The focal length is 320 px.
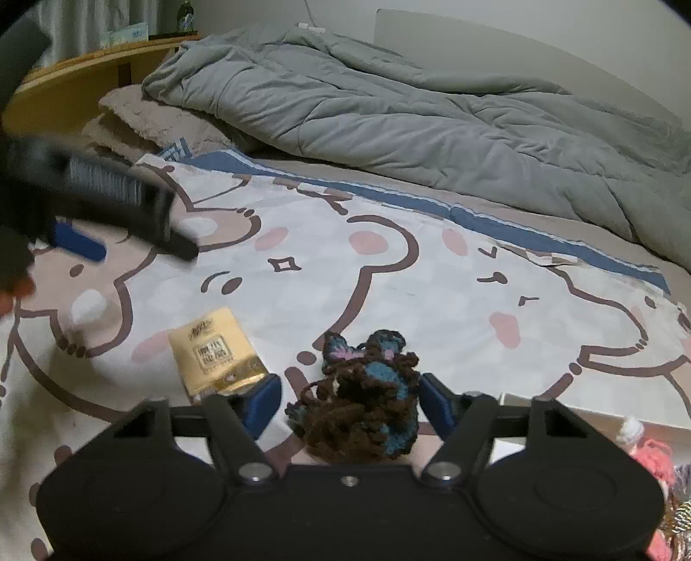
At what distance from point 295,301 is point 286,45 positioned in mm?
793

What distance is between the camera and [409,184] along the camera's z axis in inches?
20.97

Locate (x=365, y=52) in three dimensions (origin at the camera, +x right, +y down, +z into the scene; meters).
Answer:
(0.035, -0.697, 0.711)

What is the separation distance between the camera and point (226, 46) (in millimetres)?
501

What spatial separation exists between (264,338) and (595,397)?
0.926 feet

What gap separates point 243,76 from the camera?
1.688ft

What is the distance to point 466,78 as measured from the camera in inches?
26.86

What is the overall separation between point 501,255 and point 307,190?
0.262 m

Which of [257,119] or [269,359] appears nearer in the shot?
[269,359]

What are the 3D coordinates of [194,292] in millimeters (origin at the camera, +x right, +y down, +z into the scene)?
(-149, -6, 277)

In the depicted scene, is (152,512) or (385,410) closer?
(152,512)

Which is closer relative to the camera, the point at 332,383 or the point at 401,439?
the point at 401,439

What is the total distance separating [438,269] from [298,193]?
0.211 m

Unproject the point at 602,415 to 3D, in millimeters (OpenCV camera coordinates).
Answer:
(156, 72, 146)

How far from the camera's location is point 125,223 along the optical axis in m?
0.108

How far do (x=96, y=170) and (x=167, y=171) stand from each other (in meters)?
0.434

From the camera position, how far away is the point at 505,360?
242 millimetres

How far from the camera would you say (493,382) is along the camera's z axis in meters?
0.227

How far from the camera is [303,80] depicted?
1.857 ft

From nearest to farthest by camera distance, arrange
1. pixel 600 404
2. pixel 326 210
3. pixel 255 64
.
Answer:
pixel 600 404
pixel 326 210
pixel 255 64

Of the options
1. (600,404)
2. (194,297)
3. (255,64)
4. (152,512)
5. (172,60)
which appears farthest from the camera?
(255,64)

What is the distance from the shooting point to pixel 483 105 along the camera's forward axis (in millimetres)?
639

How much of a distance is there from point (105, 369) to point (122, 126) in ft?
2.235
